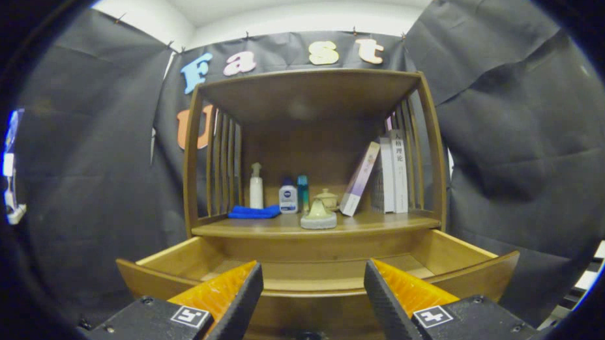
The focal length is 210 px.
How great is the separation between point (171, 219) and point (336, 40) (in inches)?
66.88

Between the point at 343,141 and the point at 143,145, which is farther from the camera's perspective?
the point at 143,145

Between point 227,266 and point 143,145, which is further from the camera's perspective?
point 143,145

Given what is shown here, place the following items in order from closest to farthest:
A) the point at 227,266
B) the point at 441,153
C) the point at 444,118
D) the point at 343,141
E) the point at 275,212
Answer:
the point at 441,153, the point at 227,266, the point at 275,212, the point at 343,141, the point at 444,118

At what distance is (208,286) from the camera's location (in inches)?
3.81

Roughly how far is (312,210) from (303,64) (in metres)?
1.108

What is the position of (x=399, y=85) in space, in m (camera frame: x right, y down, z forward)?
(0.235, -0.248, 0.441)

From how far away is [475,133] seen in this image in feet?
2.176

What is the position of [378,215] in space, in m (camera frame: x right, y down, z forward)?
(0.200, 0.138, 0.516)

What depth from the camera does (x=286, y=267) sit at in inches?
16.61

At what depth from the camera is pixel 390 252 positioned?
0.429 metres

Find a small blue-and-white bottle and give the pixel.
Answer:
[287,197]

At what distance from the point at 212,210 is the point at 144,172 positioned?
86.0 cm

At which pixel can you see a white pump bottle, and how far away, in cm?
[255,185], 69.7 cm

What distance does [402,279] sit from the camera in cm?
10.3

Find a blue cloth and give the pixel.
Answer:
(254, 212)

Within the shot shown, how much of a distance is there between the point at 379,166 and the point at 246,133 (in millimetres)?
495

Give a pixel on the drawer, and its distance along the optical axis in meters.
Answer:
(311,271), 0.396 meters

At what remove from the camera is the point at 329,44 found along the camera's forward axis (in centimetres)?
115.9

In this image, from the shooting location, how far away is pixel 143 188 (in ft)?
3.165

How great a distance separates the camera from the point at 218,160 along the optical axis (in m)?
0.576

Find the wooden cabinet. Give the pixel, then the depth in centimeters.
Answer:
(311, 139), 74.5 centimeters
